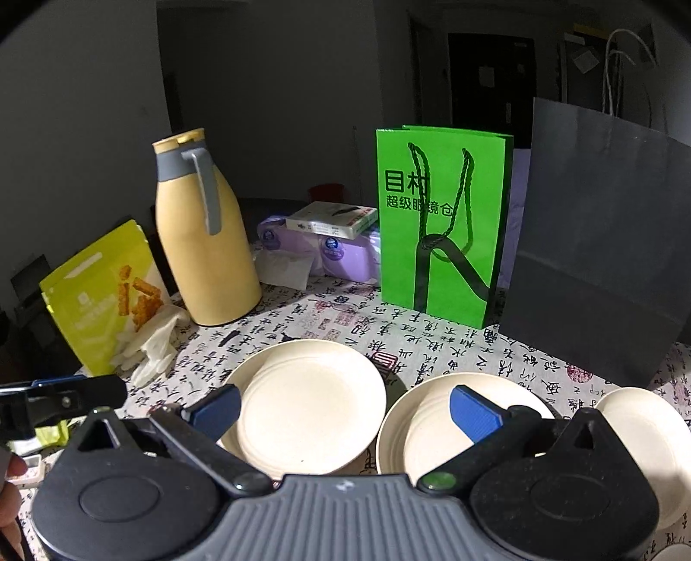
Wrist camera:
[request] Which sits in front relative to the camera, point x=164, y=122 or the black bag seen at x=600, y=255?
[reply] The black bag seen at x=600, y=255 is closer.
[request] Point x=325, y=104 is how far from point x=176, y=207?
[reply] Straight line: 8.6 ft.
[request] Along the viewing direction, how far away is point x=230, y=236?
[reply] Its depth is about 1.5 ft.
